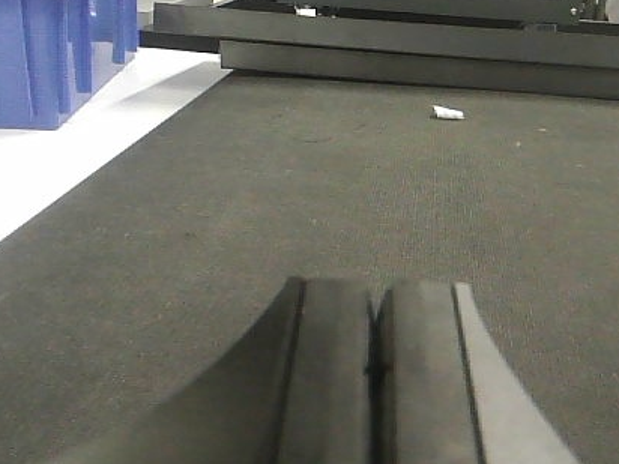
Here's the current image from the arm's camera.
**Give me the depth of the small white scrap at (448, 114).**
31.2 inches.

**If I'm looking through this camera, how far away is the blue plastic crate at (2, 32)?**
31.1 inches.

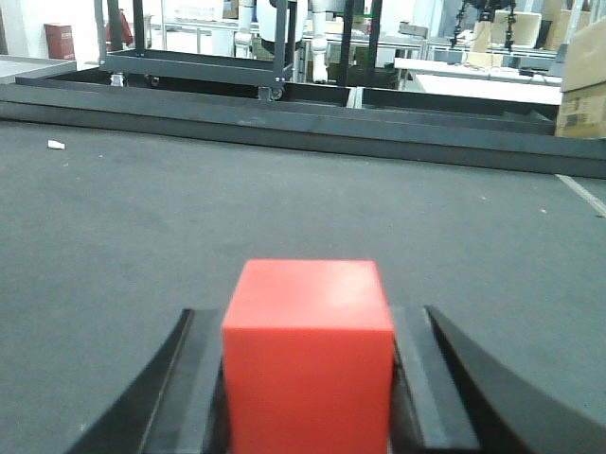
**Give me the depth of the magnetic block at (309, 350).**
3.5 inches.

**If I'm looking through this camera, how far away is the dark mat at (189, 218)?**
26.1 inches.

